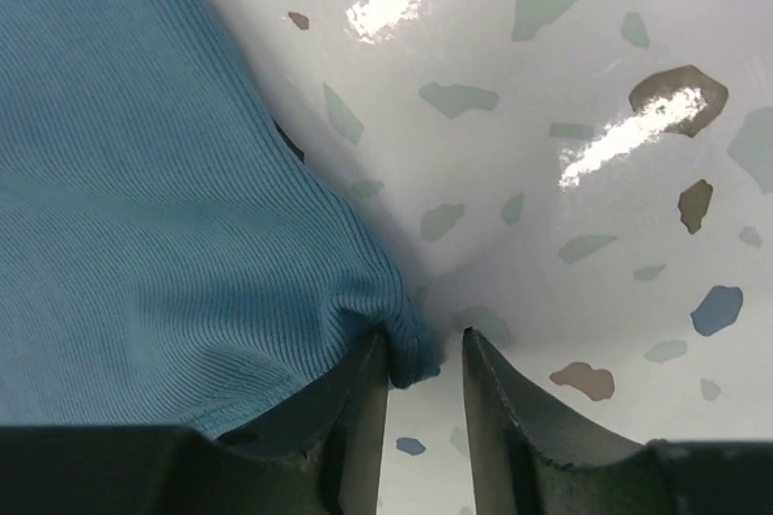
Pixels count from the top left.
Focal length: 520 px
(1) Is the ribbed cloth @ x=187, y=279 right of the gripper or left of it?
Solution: Left.
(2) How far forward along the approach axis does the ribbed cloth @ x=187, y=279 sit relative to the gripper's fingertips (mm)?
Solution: 13 millimetres.
